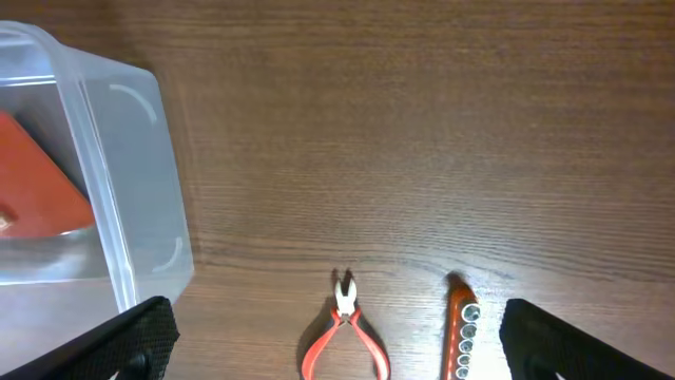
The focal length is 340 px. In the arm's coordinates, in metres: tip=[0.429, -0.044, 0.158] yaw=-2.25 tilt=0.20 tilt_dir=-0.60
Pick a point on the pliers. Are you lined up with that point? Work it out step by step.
Pliers: at (348, 310)
Spot straight below the gripper: (339, 184)
Error right in the image ≈ 0.008 m
Error up in the image ≈ -0.103 m
Image right, in the arm's axes = (cos(yaw), sin(yaw)) = (cos(-2.25), sin(-2.25)) = (-0.628, -0.778)
Image up, in the arm's axes = (-sin(yaw), cos(yaw)) = (0.778, -0.628)
Move = error right * image right + error up * image up = 0.008 * (-0.628, -0.778) + (-0.103) * (0.778, -0.628) = (-0.085, 0.058) m
New position = tip + move = (0.429, -0.044) + (-0.085, 0.058) = (0.344, 0.014) m
Distance to move = sqrt((-0.085)^2 + 0.058^2) = 0.103 m
Lined up (within 0.02 m)? 0.103 >= 0.02, so no
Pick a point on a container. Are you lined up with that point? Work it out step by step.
Container: at (80, 99)
Spot straight below the gripper: (339, 184)
Error right in the image ≈ -0.115 m
Error up in the image ≈ 0.059 m
Image right, in the arm's axes = (cos(yaw), sin(yaw)) = (cos(-2.25), sin(-2.25)) = (-0.628, -0.778)
Image up, in the arm's axes = (-sin(yaw), cos(yaw)) = (0.778, -0.628)
Move = error right * image right + error up * image up = -0.115 * (-0.628, -0.778) + 0.059 * (0.778, -0.628) = (0.118, 0.052) m
New position = tip + move = (0.429, -0.044) + (0.118, 0.052) = (0.547, 0.008) m
Distance to move = sqrt(0.118^2 + 0.052^2) = 0.129 m
Lined up (within 0.02 m)? 0.129 >= 0.02, so no
